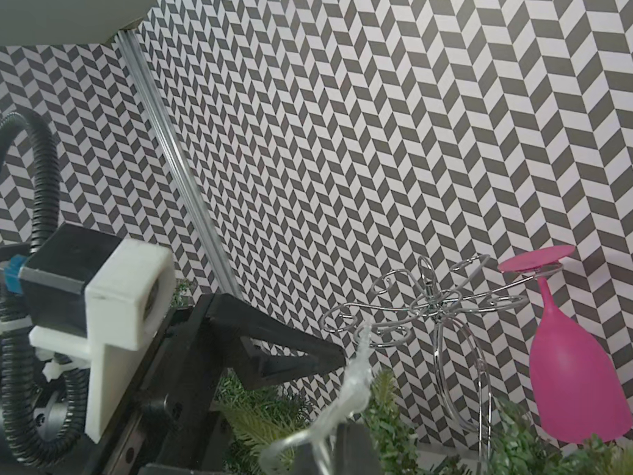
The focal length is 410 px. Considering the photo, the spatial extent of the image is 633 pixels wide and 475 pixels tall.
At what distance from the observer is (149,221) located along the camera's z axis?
92.7cm

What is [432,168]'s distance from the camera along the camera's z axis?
575mm

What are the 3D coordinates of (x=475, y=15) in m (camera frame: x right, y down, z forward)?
(0.182, -0.240, 0.469)

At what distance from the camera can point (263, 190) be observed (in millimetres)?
806

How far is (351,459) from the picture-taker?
0.279 ft

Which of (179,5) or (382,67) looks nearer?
(382,67)

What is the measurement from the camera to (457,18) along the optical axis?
1.583 ft

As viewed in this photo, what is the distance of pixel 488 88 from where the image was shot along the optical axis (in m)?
0.494

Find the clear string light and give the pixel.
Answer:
[351, 381]

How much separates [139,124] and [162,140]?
0.064 m

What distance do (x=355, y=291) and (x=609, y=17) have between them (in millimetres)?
504

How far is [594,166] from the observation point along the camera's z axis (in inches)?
18.19

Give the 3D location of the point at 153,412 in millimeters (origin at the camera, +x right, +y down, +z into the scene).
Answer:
(-75, 73, 188)

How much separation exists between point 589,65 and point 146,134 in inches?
33.78

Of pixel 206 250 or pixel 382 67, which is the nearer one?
pixel 382 67

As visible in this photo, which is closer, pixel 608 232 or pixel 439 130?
pixel 608 232

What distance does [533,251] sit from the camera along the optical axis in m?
0.501

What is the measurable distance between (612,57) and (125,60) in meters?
0.916
